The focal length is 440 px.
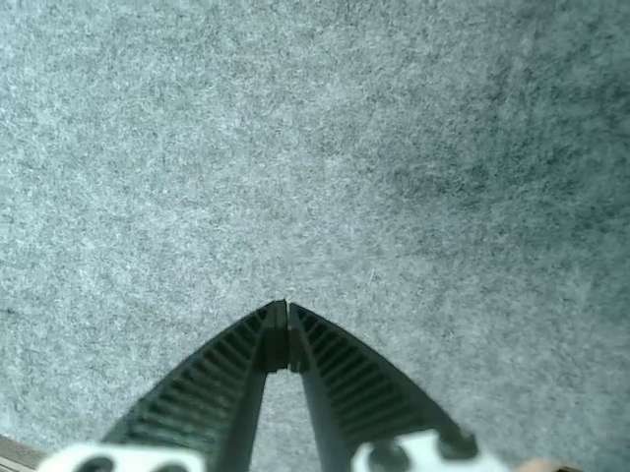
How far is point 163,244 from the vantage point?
0.215 meters

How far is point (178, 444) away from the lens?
0.076 metres

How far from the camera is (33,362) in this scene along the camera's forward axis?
0.243m

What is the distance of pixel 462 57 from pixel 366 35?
0.127ft

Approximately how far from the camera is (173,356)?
0.224 meters

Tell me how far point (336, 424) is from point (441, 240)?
0.397 ft

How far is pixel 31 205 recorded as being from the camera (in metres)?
0.228

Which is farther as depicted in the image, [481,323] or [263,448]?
[263,448]

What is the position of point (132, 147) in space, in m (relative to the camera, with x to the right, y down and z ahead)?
(-0.085, -0.042, 0.210)

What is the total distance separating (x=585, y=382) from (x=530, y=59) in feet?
0.428

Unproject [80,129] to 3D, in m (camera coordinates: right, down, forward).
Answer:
(-0.112, -0.052, 0.214)

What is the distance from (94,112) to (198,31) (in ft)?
0.210

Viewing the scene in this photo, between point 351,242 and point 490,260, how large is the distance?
0.189 feet

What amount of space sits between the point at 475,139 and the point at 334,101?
0.060 m

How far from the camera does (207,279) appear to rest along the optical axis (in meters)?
0.214

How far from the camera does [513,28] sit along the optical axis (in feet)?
0.551

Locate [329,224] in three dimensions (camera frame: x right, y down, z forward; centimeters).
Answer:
(0.7, -0.5, 19.6)

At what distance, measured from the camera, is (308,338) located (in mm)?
112

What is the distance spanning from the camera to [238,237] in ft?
0.678

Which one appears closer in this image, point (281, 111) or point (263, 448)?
point (281, 111)
